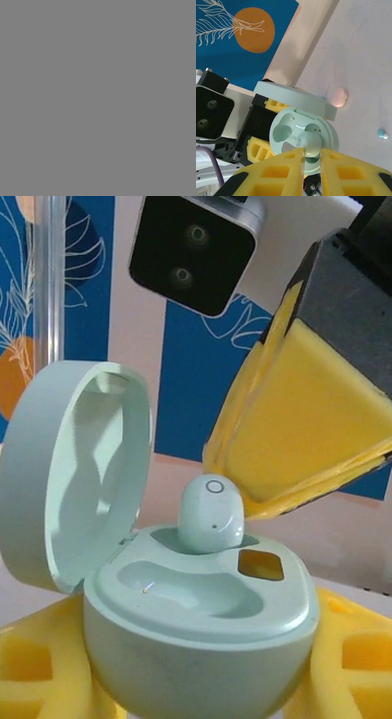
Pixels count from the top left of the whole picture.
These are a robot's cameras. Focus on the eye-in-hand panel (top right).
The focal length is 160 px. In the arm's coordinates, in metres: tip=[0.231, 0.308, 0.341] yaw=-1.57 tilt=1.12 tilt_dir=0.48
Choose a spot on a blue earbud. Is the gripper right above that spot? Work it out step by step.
Blue earbud: pixel (381, 133)
Going straight down, the gripper lands at: (315, 156)
Gap right in the picture: about -0.075 m (as if seen from straight overhead; perspective puts the point's pixel right of the landing spot)
Gap up in the picture: about 0.081 m
Picture right, in the arm's axes = (cos(yaw), sin(yaw)) = (cos(-1.57), sin(-1.57)) = (0.001, -1.000)
Picture up, in the arm's axes = (-sin(yaw), cos(yaw)) = (1.000, 0.001)
Move = gap right * picture right + gap up * picture up = -0.075 * (0.001, -1.000) + 0.081 * (1.000, 0.001) = (0.081, 0.075) m
New position = tip + move = (0.231, 0.308) + (0.081, 0.075) = (0.312, 0.383) m
Distance to move = sqrt(0.081^2 + 0.075^2) = 0.110 m
Lined up (within 0.02 m)? 0.110 >= 0.02, so no
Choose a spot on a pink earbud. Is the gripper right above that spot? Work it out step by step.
Pink earbud: pixel (338, 97)
Going straight down, the gripper lands at: (315, 156)
Gap right in the picture: about -0.183 m (as if seen from straight overhead; perspective puts the point's pixel right of the landing spot)
Gap up in the picture: about 0.214 m
Picture right, in the arm's axes = (cos(yaw), sin(yaw)) = (cos(-1.57), sin(-1.57)) = (0.001, -1.000)
Picture up, in the arm's axes = (-sin(yaw), cos(yaw)) = (1.000, 0.001)
Move = gap right * picture right + gap up * picture up = -0.183 * (0.001, -1.000) + 0.214 * (1.000, 0.001) = (0.214, 0.183) m
New position = tip + move = (0.231, 0.308) + (0.214, 0.183) = (0.445, 0.491) m
Distance to move = sqrt(0.214^2 + 0.183^2) = 0.282 m
Lined up (within 0.02 m)? 0.282 >= 0.02, so no
